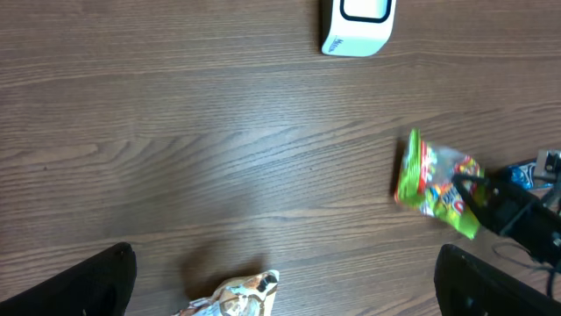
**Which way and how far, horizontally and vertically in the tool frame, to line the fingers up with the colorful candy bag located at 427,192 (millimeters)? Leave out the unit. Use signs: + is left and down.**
(-224, 167)

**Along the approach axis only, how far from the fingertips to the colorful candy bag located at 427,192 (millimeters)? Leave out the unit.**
301

